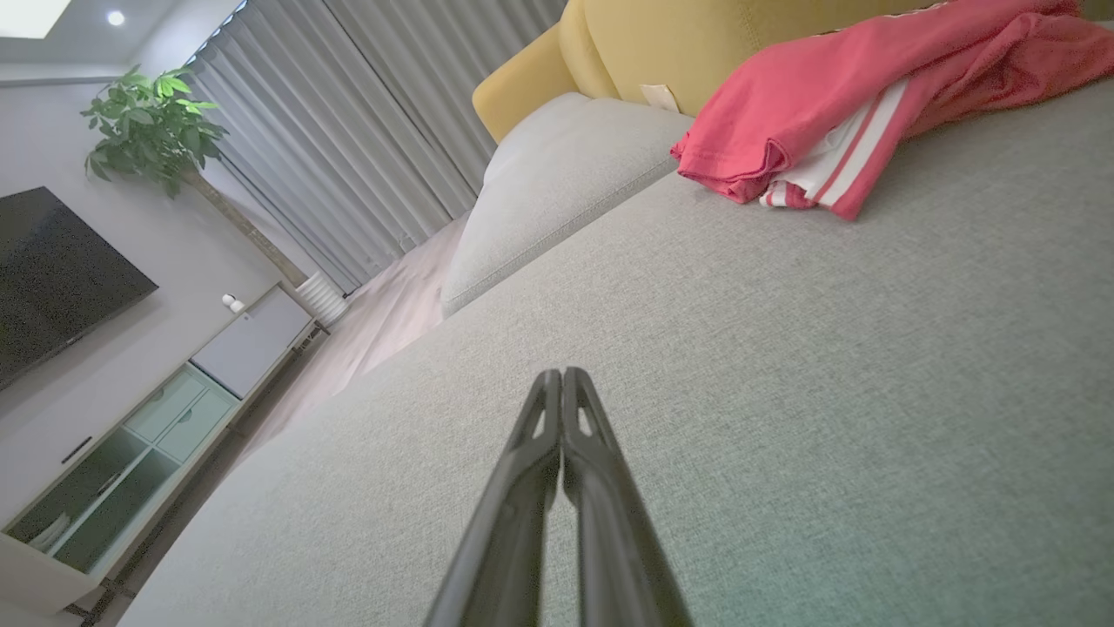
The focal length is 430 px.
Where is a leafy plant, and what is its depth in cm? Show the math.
Location: (148, 121)
Edge pixels: (94, 173), (199, 100)
Apparent span = √((199 - 94)² + (173 - 100)²) = 128 px
Physical span ≈ 81.2 cm
Distance from the camera = focal length × physical span / apparent span = 430 × 81.2 / 128 = 272.8 cm
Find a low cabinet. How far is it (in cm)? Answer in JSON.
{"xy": [166, 428], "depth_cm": 189.1}
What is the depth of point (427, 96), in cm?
338.7
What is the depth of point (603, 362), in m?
0.25
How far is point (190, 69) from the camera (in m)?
3.16
